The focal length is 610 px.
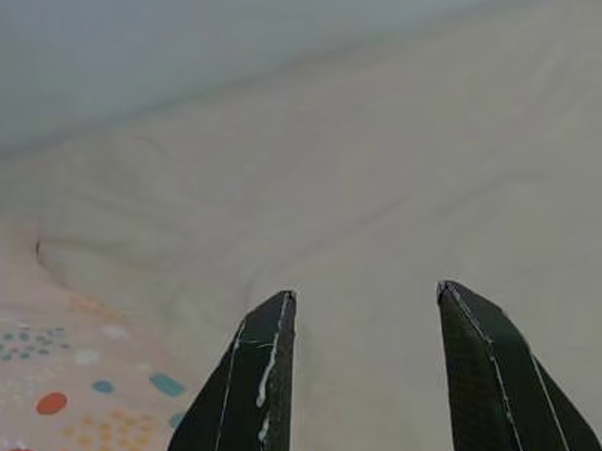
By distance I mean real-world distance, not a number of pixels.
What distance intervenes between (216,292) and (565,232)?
1.104 feet

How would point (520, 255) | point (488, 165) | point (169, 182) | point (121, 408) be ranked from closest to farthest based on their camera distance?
point (121, 408)
point (520, 255)
point (488, 165)
point (169, 182)

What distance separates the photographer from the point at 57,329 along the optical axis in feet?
1.57

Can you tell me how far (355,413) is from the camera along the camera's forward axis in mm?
477

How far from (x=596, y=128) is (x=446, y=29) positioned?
309 millimetres

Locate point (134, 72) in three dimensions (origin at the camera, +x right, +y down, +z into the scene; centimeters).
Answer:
(-23.2, -21.5, 85.8)

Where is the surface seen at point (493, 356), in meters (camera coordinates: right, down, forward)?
(0.027, 0.019, 0.086)

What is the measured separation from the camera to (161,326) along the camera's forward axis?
59.5 centimetres

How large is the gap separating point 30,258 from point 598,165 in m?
0.57

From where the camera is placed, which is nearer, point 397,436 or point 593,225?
point 397,436

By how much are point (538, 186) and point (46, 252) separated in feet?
1.82

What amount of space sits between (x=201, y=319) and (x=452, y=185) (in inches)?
11.41

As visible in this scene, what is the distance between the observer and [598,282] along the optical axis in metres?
0.51

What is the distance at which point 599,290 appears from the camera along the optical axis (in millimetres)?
500

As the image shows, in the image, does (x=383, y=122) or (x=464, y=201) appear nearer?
(x=464, y=201)

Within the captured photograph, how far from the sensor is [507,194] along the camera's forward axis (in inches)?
23.88

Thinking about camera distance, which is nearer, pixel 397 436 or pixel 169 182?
pixel 397 436

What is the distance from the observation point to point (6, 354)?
0.45 metres

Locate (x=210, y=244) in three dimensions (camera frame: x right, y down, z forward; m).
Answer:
(-0.097, 0.021, 0.665)

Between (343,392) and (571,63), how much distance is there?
1.694ft

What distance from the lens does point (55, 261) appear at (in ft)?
2.33

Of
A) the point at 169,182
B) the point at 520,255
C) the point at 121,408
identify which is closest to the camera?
the point at 121,408

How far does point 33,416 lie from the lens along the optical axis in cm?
39.9
